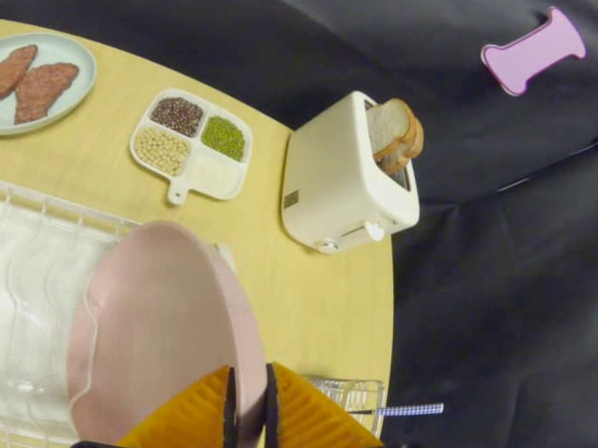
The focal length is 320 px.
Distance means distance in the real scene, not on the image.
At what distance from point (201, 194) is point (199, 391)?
345 millimetres

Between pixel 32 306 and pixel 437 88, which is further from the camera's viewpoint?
pixel 437 88

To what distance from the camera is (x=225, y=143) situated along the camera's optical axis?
0.466 metres

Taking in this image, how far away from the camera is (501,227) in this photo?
2.562ft

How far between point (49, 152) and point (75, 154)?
34 mm

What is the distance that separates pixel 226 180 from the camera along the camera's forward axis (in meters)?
0.442

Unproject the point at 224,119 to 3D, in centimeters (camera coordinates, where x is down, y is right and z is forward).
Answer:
(-19.4, -11.4, 48.0)

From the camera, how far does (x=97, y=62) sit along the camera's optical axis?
14.45 inches

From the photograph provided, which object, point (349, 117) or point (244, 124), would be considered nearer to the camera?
point (349, 117)

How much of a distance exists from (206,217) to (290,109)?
34.9 cm

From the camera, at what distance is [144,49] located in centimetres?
44.2

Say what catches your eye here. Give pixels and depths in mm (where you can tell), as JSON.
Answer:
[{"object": "pink plate", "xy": [151, 326]}, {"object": "worktop", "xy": [303, 296], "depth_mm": 474}]

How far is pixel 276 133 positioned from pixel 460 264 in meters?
0.664

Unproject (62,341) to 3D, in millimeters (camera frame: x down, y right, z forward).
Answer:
(129, -226, 227)

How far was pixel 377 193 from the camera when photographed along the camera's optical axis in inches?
14.79

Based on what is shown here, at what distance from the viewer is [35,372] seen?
0.625ft

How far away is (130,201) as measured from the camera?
335 millimetres

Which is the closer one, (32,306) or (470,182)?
(32,306)
